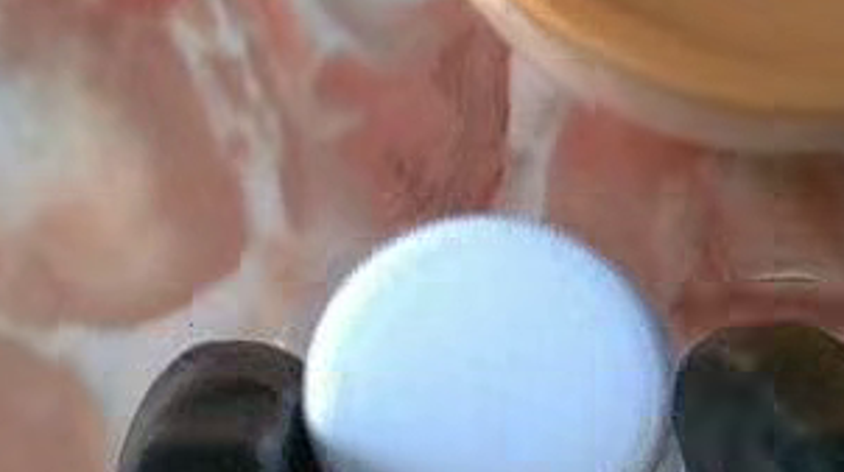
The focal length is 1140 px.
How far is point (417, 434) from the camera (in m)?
0.092
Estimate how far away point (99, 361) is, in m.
0.225
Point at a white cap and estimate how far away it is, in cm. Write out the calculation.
Location: (487, 370)
Edge pixels: (306, 399), (666, 399)
Size in the image = 666 − 306 = 360 px
Actual size ≈ 3.0 cm
Depth = focal length × actual size ÷ size in the image = 1140 × 3.0 ÷ 360 = 9.5 cm
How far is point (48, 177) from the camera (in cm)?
23.4
